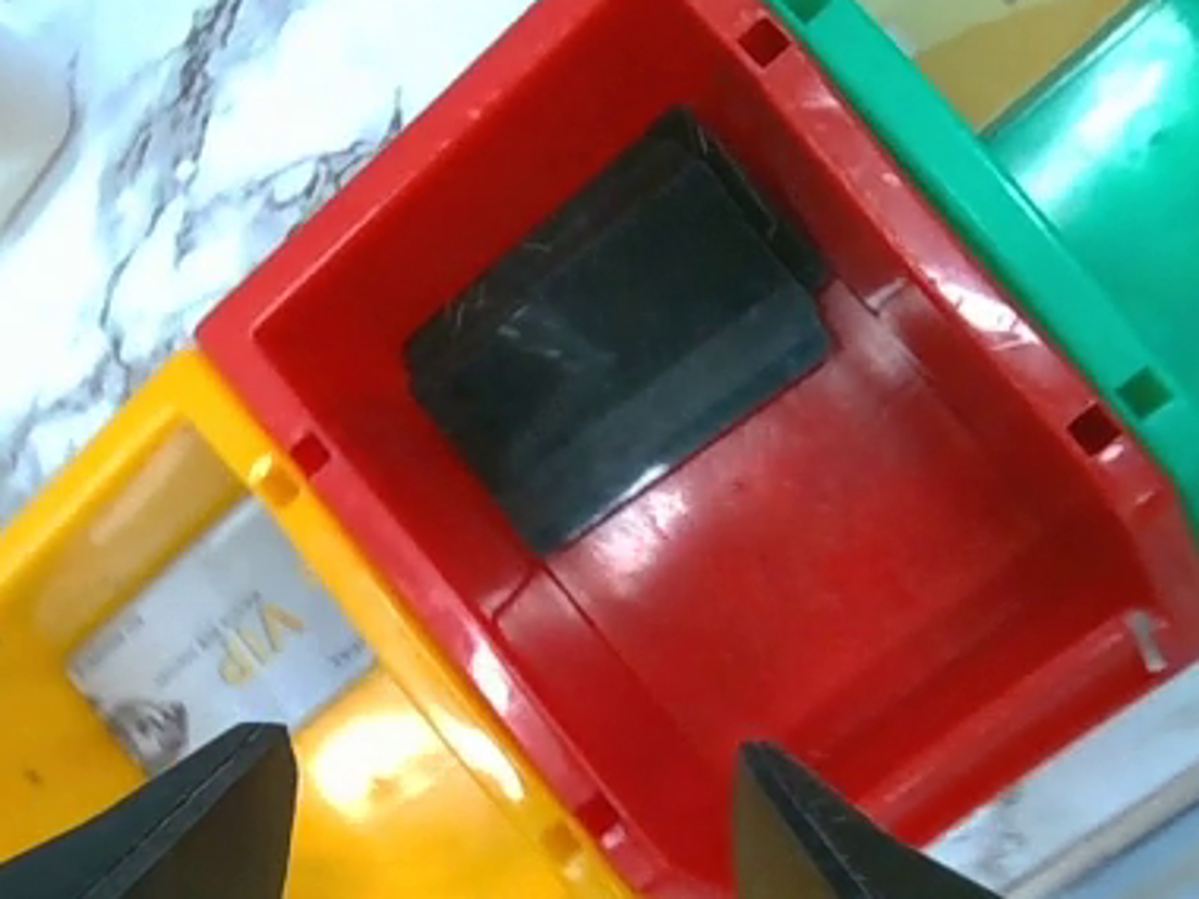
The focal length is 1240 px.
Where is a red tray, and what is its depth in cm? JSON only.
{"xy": [926, 569], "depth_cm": 29.1}
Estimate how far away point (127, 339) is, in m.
0.329
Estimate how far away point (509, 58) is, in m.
0.224
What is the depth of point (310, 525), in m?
0.242
